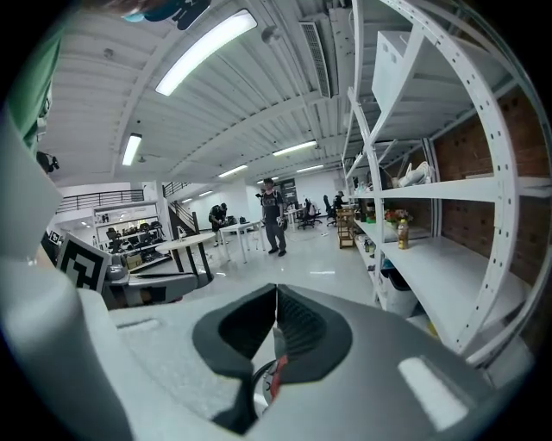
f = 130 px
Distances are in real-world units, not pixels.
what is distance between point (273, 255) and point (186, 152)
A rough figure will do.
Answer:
Around 343 centimeters
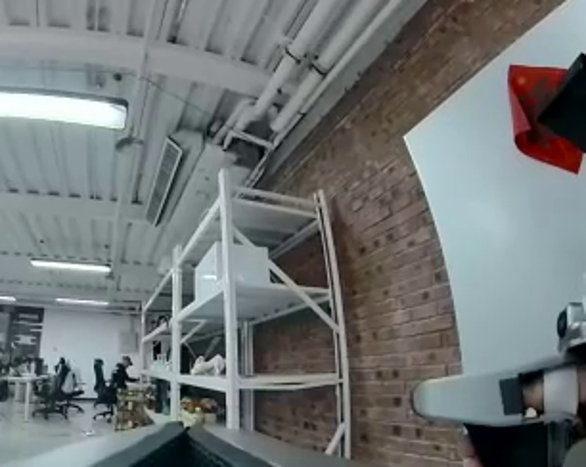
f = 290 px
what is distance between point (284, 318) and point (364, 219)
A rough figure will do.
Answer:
Around 84 centimeters
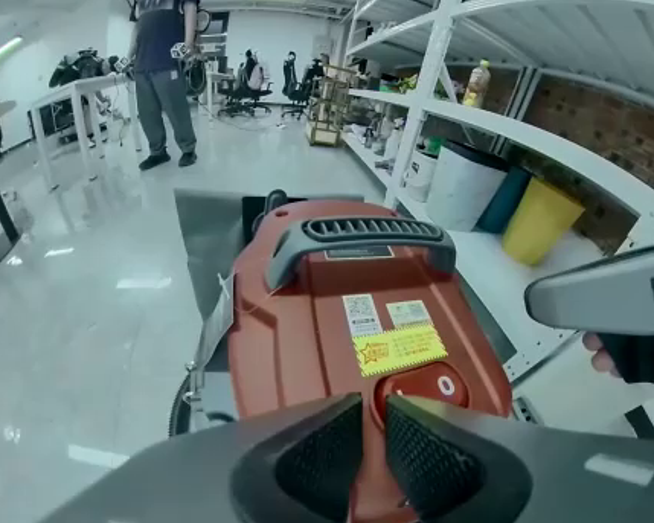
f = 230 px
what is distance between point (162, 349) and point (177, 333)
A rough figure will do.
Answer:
Around 6 centimeters
